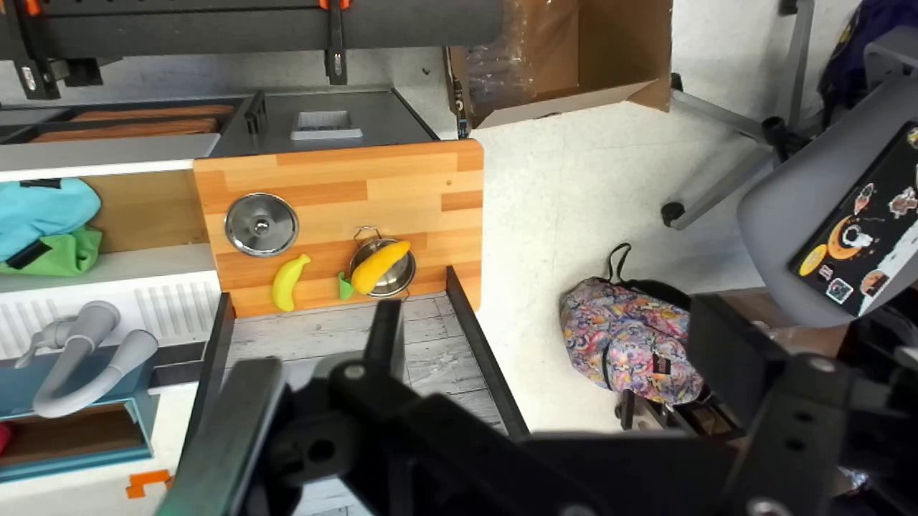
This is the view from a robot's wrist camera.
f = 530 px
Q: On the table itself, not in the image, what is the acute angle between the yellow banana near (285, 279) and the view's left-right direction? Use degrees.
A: 67°.
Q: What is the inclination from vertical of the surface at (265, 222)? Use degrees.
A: 88°.
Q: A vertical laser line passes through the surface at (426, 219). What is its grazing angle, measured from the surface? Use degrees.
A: 90°.
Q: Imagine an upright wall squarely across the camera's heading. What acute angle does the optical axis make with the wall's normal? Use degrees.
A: 59°.
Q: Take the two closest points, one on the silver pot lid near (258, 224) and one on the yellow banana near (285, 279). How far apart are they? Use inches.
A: 0.8 inches.
